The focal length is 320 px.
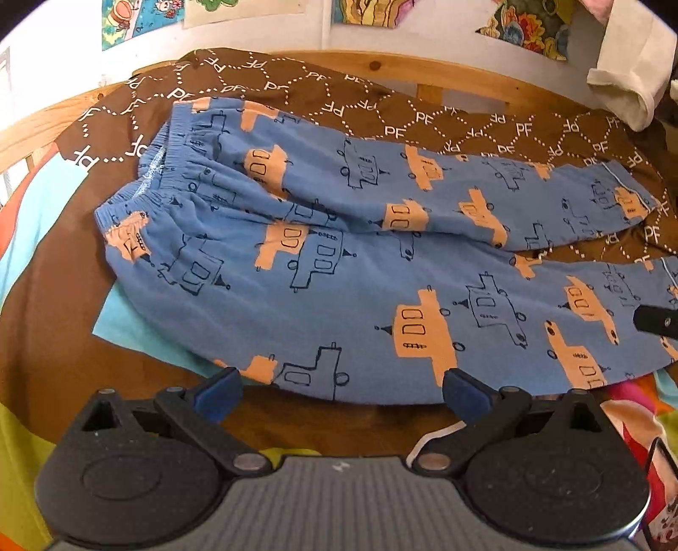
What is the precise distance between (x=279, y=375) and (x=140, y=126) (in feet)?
0.965

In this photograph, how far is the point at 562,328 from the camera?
0.220 meters

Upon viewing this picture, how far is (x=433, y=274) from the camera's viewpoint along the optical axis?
0.276m

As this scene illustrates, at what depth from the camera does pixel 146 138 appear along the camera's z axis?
0.820 ft

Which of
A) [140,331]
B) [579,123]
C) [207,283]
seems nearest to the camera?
[140,331]

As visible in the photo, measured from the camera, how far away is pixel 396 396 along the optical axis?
184 millimetres

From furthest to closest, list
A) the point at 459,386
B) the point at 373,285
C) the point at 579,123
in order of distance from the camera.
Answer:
the point at 579,123, the point at 373,285, the point at 459,386

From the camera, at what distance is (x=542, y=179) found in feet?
1.118

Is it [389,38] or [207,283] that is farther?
[389,38]

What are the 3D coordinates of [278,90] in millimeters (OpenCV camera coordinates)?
(-89, -281, 365)

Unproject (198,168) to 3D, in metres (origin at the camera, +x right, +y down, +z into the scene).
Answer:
(-0.135, -0.117, 0.257)

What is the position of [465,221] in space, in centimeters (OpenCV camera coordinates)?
(12.1, -7.0, 28.7)

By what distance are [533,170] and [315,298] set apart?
350mm

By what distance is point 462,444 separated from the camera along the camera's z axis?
6.3 centimetres

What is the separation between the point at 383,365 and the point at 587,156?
1.740 feet

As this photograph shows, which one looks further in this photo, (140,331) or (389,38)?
(389,38)

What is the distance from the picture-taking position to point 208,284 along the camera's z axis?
0.730 ft

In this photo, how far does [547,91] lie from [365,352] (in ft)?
2.112

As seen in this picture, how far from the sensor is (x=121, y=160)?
0.231 m

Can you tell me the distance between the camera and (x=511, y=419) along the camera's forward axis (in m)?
0.071

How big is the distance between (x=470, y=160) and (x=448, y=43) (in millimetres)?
319

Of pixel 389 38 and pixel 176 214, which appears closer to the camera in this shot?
pixel 176 214

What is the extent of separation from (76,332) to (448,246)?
1.053ft
